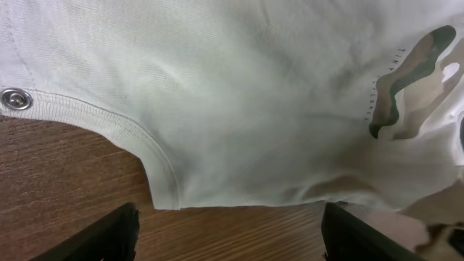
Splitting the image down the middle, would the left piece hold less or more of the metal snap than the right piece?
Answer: more
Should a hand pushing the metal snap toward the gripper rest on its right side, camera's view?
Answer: no
